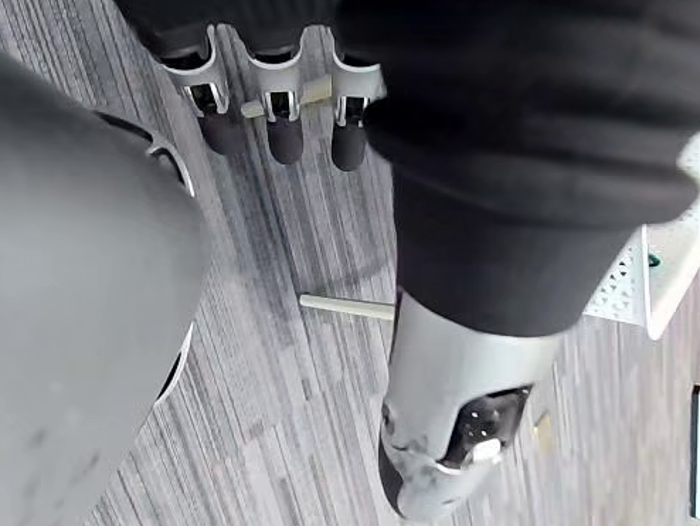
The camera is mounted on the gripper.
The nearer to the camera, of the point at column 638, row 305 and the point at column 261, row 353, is the point at column 638, row 305.
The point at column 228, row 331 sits 68.4 cm from the camera.
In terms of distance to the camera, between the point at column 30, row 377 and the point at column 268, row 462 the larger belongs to the point at column 268, row 462.
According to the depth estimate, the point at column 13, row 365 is 8.3 cm from the camera.
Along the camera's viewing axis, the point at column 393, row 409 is 14.4 cm out.
